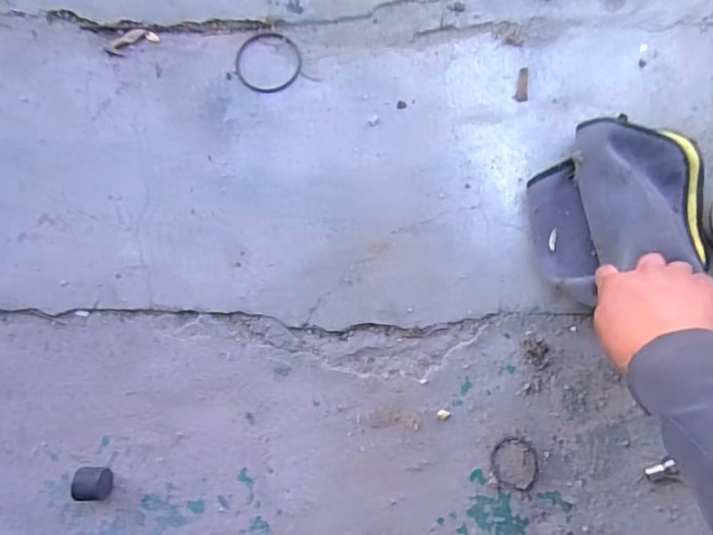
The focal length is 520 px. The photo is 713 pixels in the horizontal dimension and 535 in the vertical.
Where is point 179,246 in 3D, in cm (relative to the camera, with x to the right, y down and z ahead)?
(-20.3, -2.4, 60.2)

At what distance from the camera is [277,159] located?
0.607 metres

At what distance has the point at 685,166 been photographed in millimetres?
555

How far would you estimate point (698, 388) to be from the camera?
0.298 m

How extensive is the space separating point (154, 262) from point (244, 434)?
221 millimetres

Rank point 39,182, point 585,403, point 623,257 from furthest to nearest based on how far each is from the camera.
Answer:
point 39,182, point 585,403, point 623,257

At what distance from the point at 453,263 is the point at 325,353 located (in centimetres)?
17.5

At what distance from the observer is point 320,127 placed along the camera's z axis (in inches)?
24.01

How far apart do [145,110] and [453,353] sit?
0.461 metres

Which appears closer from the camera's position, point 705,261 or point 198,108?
point 705,261

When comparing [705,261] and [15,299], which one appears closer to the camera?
[705,261]

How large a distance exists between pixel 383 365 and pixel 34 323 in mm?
403

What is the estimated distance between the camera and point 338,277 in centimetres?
58.5

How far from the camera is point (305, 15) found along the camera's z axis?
2.095ft

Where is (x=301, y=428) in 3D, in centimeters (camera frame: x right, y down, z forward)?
(-6.1, 18.0, 58.5)

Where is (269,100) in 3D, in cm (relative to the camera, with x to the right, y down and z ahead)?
(-10.2, -19.7, 62.0)

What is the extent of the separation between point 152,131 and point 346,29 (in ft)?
0.864

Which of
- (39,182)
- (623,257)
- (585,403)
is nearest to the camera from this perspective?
(623,257)

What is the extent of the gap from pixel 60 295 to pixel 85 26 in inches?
13.15

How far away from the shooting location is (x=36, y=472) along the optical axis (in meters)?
0.600

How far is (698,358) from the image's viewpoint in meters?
0.318

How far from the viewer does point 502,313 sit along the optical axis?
569 mm

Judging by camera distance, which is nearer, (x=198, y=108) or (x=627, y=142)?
(x=627, y=142)
